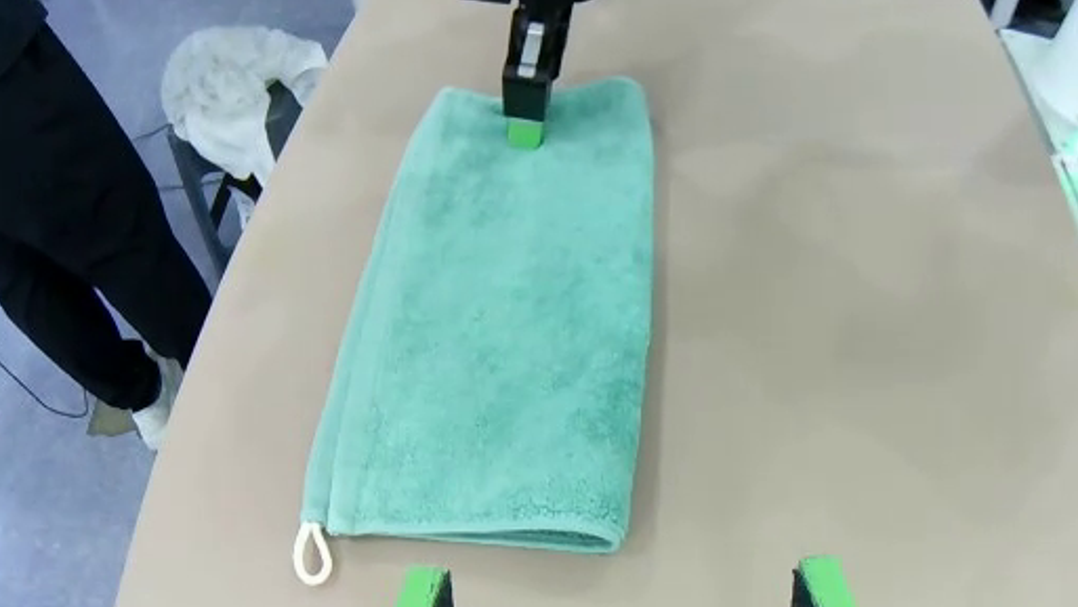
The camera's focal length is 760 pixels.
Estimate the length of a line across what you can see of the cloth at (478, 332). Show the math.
Actual span ≈ 17.9 cm
Opposite edges: (350, 320), (647, 348)
Span in the image = √((647 - 350)² + (348 - 320)²) = 298 px
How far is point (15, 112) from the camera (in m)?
0.636
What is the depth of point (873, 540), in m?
0.376
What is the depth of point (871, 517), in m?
0.383
